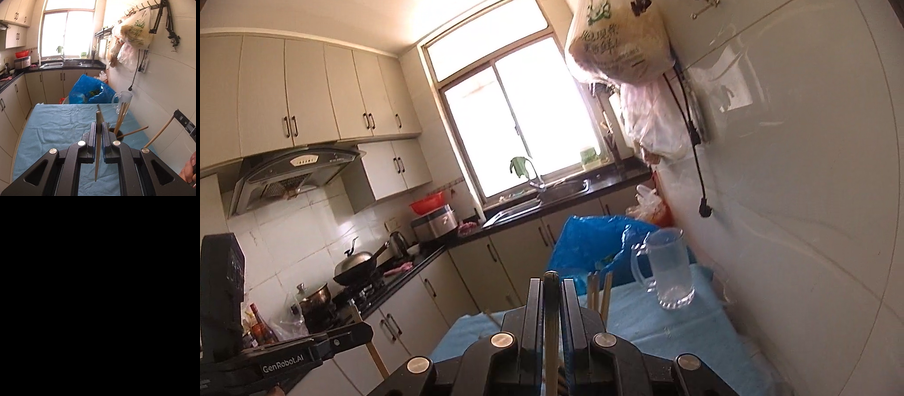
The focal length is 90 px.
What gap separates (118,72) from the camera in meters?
1.062

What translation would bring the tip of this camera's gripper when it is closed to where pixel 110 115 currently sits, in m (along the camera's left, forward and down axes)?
(-0.081, 0.471, 0.078)

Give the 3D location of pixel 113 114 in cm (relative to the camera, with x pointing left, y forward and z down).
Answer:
(-10.5, 61.8, 11.1)

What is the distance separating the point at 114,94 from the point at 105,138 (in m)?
0.835

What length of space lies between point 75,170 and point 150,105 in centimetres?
66.5

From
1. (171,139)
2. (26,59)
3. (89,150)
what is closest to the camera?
(89,150)

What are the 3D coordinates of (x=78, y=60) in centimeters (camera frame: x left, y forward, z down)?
(41.4, 183.6, -80.1)

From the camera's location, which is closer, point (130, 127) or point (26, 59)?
point (130, 127)

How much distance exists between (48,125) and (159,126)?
683 mm

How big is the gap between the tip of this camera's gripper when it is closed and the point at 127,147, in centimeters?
6.6

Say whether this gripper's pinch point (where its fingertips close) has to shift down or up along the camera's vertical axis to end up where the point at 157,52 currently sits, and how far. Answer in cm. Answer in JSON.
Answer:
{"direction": "up", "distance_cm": 34.8}

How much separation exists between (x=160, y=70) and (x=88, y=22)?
189.3 centimetres

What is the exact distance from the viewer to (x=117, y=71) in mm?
1090

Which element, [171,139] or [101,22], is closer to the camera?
[171,139]

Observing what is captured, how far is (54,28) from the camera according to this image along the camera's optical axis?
1412mm

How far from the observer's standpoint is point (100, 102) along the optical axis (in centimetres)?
76.0

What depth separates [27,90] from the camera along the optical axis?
1.350 meters

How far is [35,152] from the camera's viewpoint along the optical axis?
0.968 feet

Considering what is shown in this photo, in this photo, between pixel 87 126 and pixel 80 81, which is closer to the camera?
pixel 87 126

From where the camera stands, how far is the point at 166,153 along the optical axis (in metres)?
0.385

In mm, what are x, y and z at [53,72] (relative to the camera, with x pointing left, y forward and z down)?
(715, 1349, -415)

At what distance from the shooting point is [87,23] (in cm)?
152.0

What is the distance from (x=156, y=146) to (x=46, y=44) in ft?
7.998

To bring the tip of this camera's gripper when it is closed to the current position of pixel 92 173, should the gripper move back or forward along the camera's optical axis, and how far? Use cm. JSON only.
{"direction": "forward", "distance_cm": 14.4}

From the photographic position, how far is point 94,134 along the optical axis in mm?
92

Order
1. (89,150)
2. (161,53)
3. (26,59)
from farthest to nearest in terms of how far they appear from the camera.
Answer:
(26,59), (161,53), (89,150)

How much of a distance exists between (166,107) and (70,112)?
607 mm
